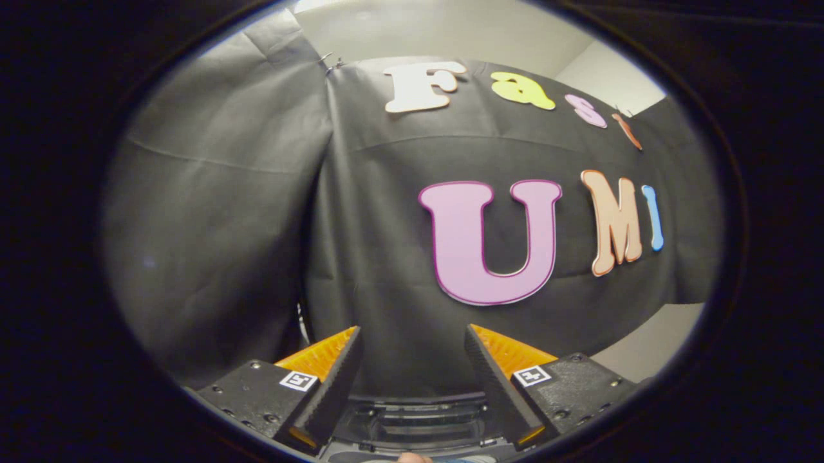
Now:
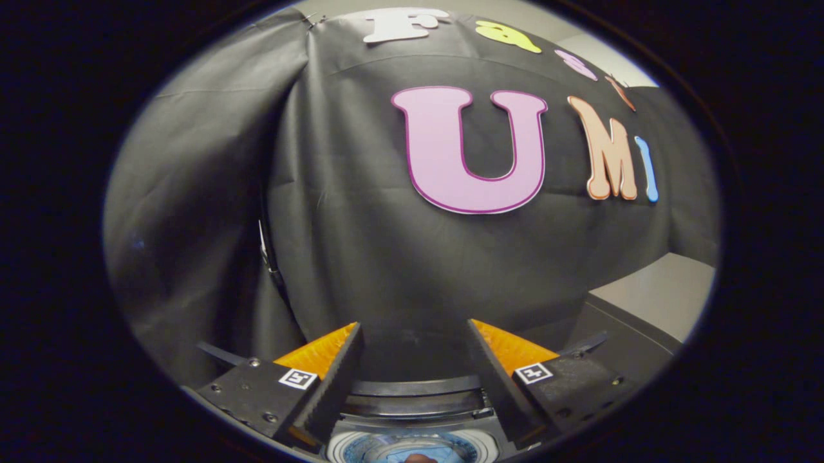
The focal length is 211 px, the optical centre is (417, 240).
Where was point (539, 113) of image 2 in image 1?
[554, 201]
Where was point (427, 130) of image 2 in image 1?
[451, 231]
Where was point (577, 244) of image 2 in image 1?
[580, 315]
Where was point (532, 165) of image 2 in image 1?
[544, 259]
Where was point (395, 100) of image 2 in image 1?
[422, 198]
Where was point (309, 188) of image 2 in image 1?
[345, 280]
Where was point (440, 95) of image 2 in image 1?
[464, 192]
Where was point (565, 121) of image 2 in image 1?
[576, 200]
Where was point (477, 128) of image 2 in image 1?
[496, 224]
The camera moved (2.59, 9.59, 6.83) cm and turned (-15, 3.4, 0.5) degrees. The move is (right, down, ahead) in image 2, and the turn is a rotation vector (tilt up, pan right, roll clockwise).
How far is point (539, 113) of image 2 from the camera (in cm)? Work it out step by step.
Match in image 1: (554, 201)
Lens distortion: too large to triangulate
Estimated depth ≈ 29.3 cm
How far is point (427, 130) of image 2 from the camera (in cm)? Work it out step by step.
Match in image 1: (451, 231)
Lens distortion: too large to triangulate
Estimated depth ≈ 32.6 cm
